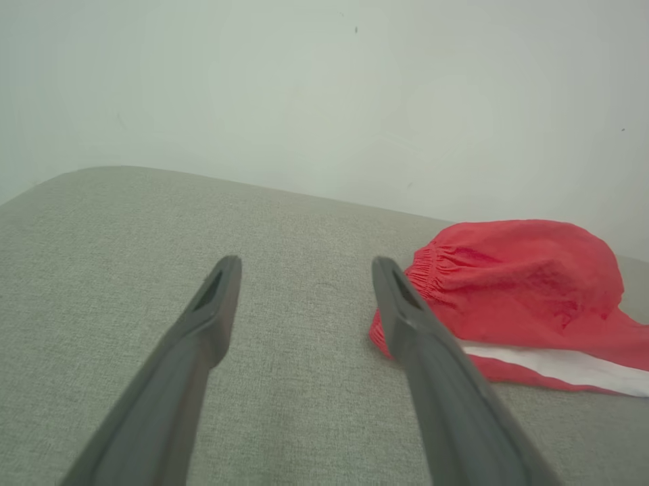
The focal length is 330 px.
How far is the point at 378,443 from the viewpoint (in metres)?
0.195

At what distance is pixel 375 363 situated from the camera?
24.0 centimetres

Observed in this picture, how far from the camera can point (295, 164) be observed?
0.666 m

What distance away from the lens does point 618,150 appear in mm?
699

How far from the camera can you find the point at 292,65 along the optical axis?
58.3cm

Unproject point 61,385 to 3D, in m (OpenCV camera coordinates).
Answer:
(-0.157, 0.086, 0.174)

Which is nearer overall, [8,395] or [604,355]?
[8,395]

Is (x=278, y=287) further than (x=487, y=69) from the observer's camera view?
No

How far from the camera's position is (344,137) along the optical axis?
2.126 feet

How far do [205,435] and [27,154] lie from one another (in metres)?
0.753

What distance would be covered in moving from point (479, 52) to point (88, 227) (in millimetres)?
665

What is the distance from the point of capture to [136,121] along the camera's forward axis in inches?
23.62

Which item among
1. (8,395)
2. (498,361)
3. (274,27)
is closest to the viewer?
(8,395)

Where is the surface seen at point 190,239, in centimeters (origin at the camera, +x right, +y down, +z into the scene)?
(-13.3, -0.4, 31.5)

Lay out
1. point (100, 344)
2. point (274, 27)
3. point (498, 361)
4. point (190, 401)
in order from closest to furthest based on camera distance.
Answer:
1. point (190, 401)
2. point (100, 344)
3. point (498, 361)
4. point (274, 27)

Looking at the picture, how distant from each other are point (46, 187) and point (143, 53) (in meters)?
0.317

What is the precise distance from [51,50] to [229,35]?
1.055 ft

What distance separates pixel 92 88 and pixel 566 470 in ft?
2.655

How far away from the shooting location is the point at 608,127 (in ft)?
2.212

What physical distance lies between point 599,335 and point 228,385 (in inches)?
12.23

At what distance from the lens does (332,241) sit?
14.47 inches

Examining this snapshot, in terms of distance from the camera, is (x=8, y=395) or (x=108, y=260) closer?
(x=8, y=395)

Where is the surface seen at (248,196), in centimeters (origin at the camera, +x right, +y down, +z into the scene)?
(-10.3, -6.5, 44.1)
